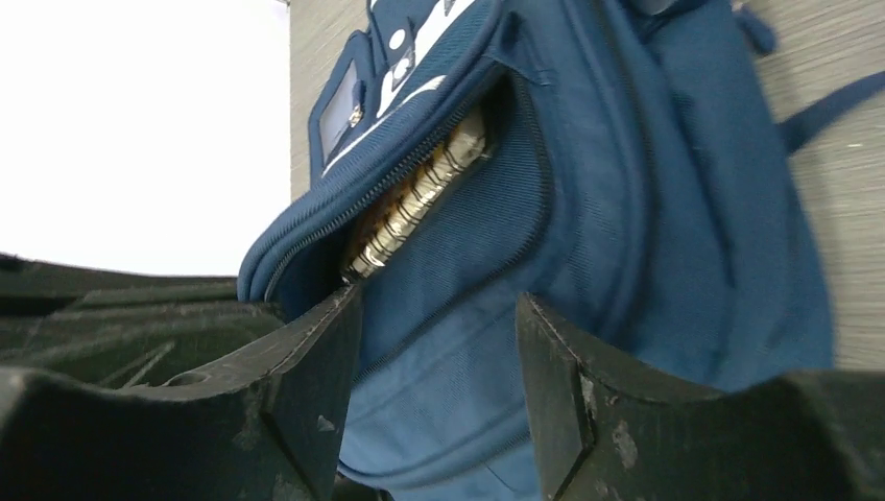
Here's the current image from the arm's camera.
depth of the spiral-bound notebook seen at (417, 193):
16.8 centimeters.
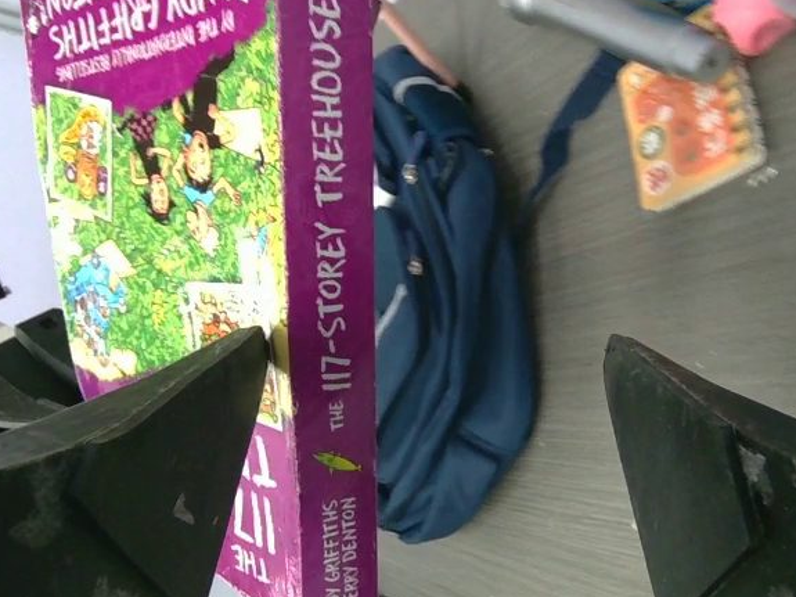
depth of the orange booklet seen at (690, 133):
36.0 centimeters.
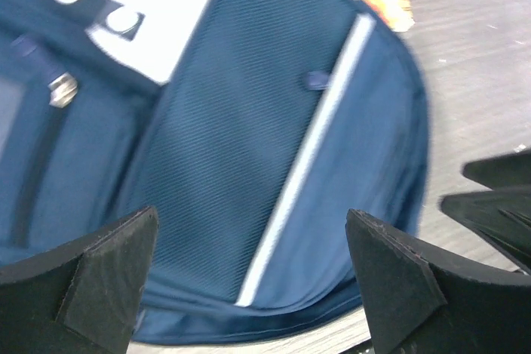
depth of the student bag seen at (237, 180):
22.7 centimeters.
